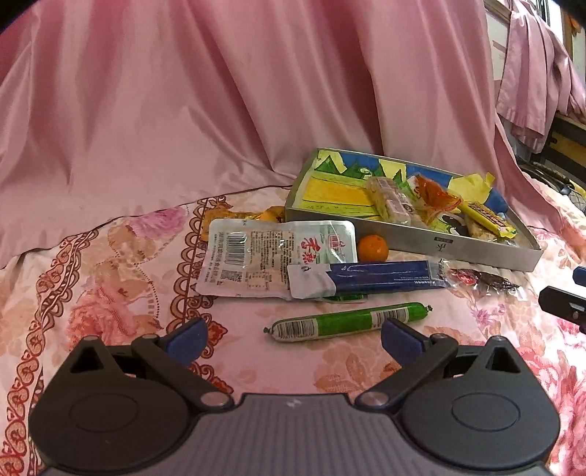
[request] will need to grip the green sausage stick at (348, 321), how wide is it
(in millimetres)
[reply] 18mm
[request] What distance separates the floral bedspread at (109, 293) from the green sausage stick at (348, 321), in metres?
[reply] 0.218m
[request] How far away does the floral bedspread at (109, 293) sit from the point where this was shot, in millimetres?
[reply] 213mm
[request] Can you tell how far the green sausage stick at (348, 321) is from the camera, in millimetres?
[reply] 206mm
